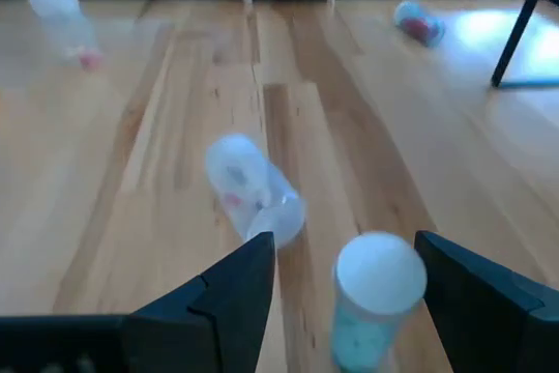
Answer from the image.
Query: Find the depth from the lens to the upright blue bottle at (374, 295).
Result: Roughly 91 mm
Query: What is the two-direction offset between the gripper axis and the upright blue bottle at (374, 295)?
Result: 5 mm right, 4 mm down
